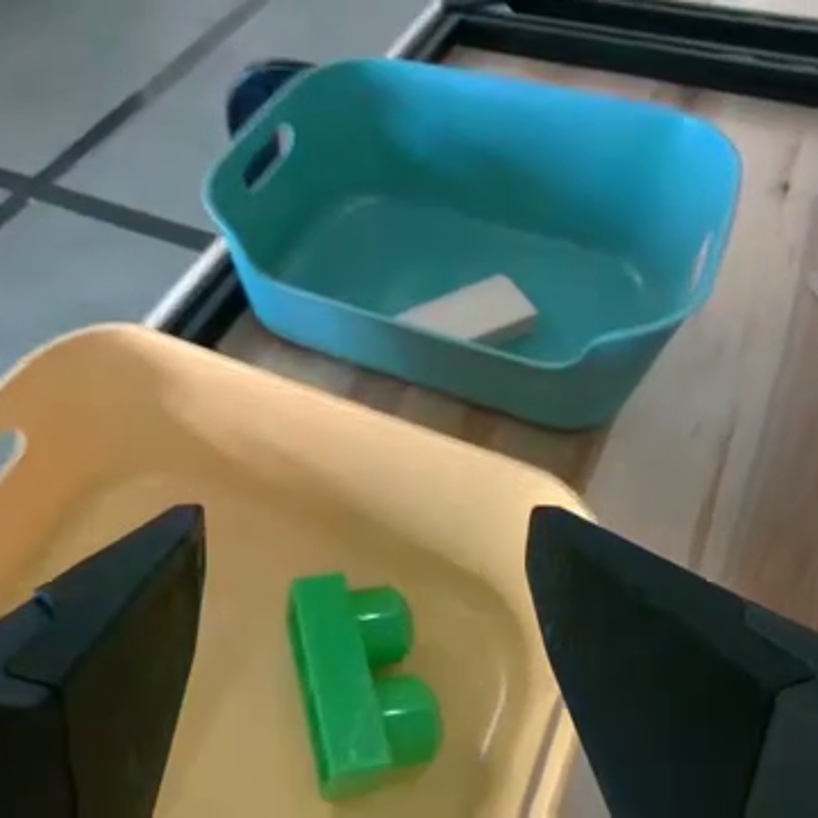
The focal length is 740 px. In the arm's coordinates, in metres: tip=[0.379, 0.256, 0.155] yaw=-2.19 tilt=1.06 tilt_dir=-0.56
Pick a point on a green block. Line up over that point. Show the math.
Green block: pixel (357, 685)
Where the gripper would land: (396, 804)
Offset right in the picture: about -0.010 m
Offset up in the picture: about 0.027 m
Picture right, in the arm's axes = (cos(yaw), sin(yaw)) = (cos(-2.19), sin(-2.19)) = (-0.580, -0.814)
Picture up, in the arm's axes = (-sin(yaw), cos(yaw)) = (0.814, -0.580)
Move = offset right * picture right + offset up * picture up = -0.010 * (-0.580, -0.814) + 0.027 * (0.814, -0.580) = (0.028, -0.008) m
Target = tip + move = (0.379, 0.256) + (0.028, -0.008) = (0.407, 0.248) m
Length of the move = sqrt(0.028^2 + (-0.008)^2) = 0.029 m
Lined up before the move (within 0.02 m)? 0.029 >= 0.02, so no
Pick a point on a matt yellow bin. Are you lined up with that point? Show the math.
Matt yellow bin: pixel (105, 432)
Where the gripper would land: (396, 804)
Offset right in the picture: about -0.106 m
Offset up in the picture: about 0.128 m
Picture right, in the arm's axes = (cos(yaw), sin(yaw)) = (cos(-2.19), sin(-2.19)) = (-0.580, -0.814)
Picture up, in the arm's axes = (-sin(yaw), cos(yaw)) = (0.814, -0.580)
Move = offset right * picture right + offset up * picture up = -0.106 * (-0.580, -0.814) + 0.128 * (0.814, -0.580) = (0.166, 0.012) m
Target = tip + move = (0.379, 0.256) + (0.166, 0.012) = (0.545, 0.268) m
Length of the move = sqrt(0.166^2 + 0.012^2) = 0.166 m
Lined up (within 0.02 m)? 0.166 >= 0.02, so no
